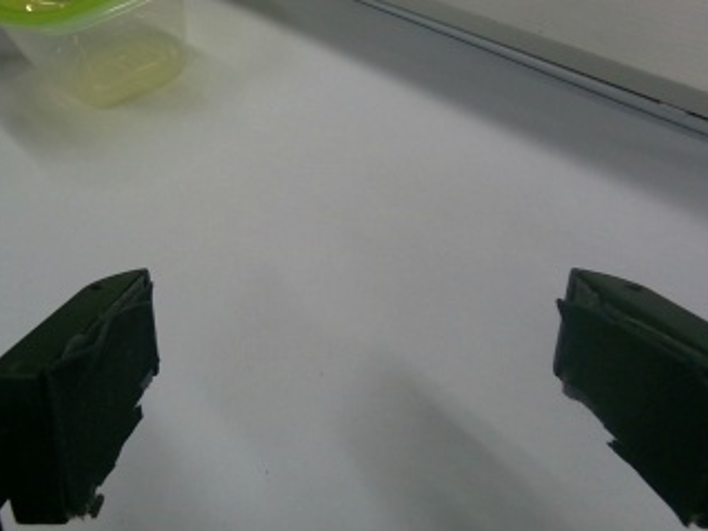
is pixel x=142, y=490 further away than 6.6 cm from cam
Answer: yes
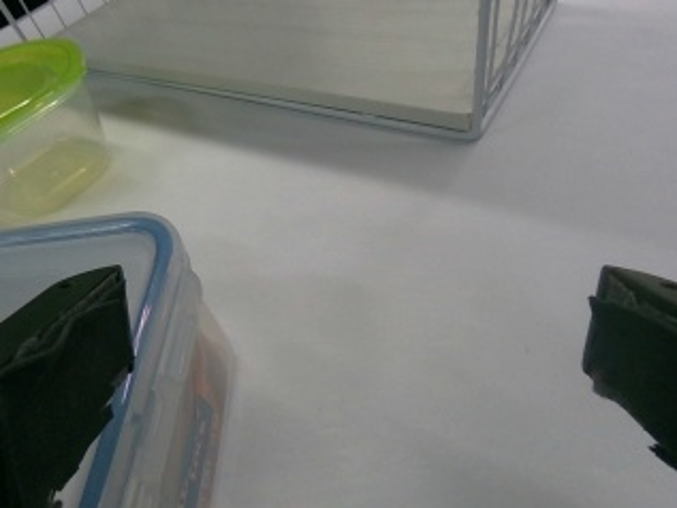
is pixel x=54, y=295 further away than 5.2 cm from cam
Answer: yes
